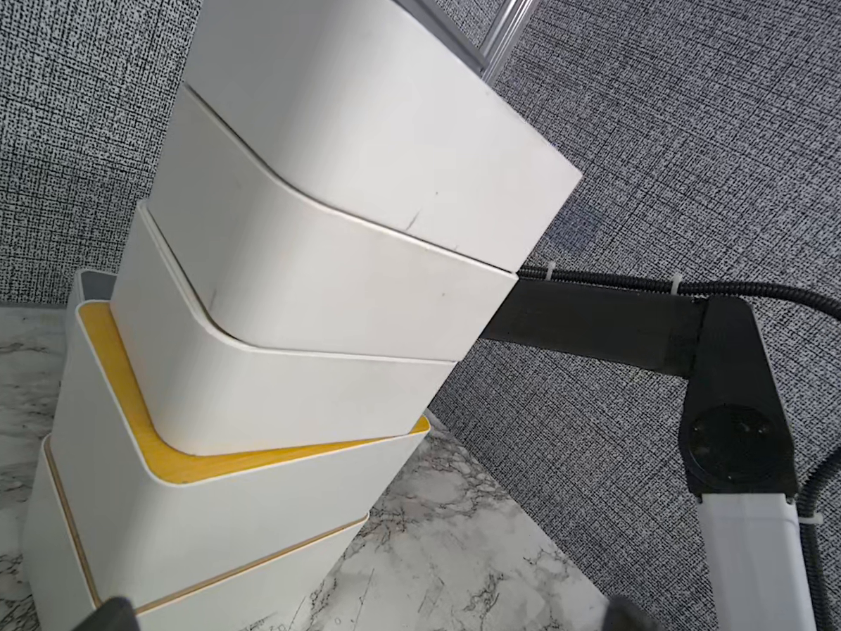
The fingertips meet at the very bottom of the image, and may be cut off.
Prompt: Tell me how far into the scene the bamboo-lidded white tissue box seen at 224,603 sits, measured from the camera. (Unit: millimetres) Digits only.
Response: 303

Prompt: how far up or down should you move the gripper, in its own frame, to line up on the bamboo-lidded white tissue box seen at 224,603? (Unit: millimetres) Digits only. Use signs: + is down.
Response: 183

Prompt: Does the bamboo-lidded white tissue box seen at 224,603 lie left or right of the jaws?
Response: left

